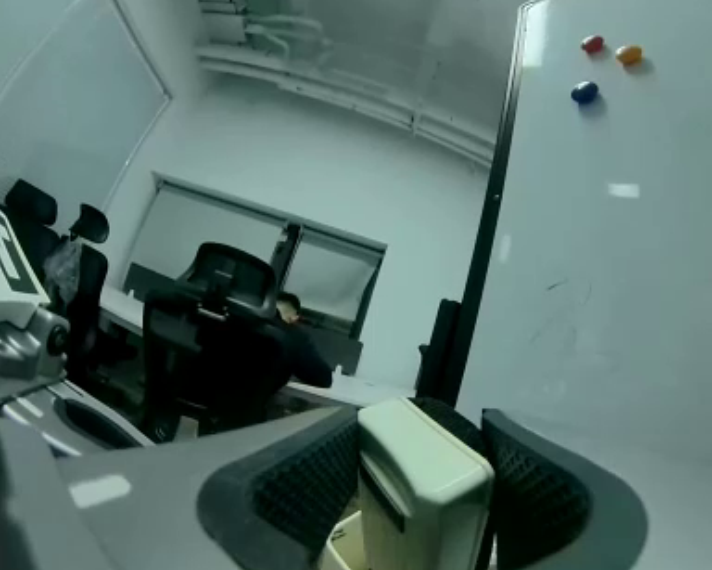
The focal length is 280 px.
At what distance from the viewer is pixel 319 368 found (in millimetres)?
1418

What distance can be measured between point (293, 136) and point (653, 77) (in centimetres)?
246.4

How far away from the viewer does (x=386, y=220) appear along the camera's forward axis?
2.165 m

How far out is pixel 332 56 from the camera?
208.8 centimetres

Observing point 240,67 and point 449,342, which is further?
point 240,67

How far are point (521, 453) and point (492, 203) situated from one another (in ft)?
0.826

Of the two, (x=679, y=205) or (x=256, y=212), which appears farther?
(x=256, y=212)

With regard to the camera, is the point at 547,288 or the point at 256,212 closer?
the point at 547,288

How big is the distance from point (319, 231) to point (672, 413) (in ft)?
7.367

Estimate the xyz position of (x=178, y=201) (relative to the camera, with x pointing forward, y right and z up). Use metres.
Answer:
(2.232, -1.514, 0.676)

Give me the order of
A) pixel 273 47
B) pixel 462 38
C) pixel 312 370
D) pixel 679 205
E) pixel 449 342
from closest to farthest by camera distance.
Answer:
pixel 679 205 → pixel 449 342 → pixel 312 370 → pixel 462 38 → pixel 273 47

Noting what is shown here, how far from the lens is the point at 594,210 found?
0.162 metres

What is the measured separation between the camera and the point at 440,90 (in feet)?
6.988

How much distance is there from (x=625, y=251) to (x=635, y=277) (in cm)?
2.1

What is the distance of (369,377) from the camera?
2032mm

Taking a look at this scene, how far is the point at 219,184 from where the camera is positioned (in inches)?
85.69

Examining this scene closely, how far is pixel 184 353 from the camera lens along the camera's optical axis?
2.917 feet

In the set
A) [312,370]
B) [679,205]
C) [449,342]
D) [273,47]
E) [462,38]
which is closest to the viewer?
[679,205]

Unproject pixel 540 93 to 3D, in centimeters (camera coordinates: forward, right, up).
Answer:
(24.0, 20.4, 22.8)

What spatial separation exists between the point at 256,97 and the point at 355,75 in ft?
2.985

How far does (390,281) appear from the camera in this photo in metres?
2.125

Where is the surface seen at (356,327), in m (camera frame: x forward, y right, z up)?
(2.180, 0.002, -0.330)

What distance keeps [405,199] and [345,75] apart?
44.30 inches
